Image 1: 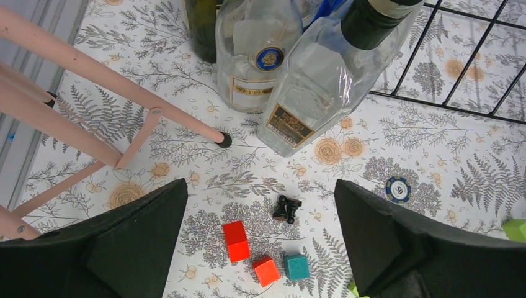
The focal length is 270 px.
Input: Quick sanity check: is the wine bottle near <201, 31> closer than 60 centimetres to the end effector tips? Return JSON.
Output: {"value": true}
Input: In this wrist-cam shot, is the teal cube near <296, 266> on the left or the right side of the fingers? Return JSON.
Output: {"value": "right"}
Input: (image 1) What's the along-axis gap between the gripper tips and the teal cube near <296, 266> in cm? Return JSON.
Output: {"value_cm": 2.1}
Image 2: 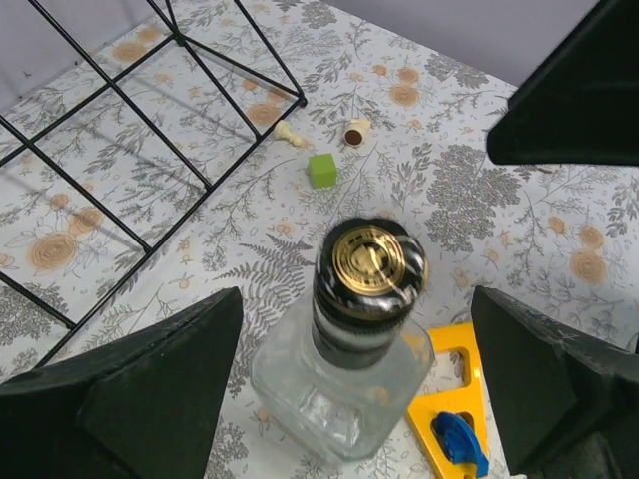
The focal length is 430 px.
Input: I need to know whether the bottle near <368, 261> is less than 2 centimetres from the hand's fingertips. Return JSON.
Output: {"value": false}
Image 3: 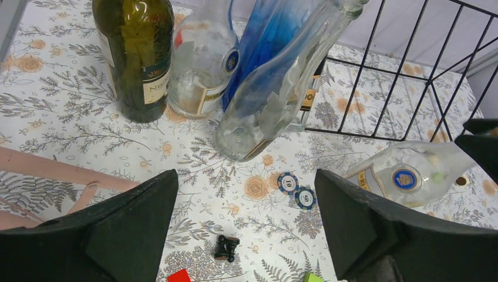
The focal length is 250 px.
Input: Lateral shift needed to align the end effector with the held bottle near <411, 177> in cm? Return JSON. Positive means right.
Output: {"right_cm": 19.9}
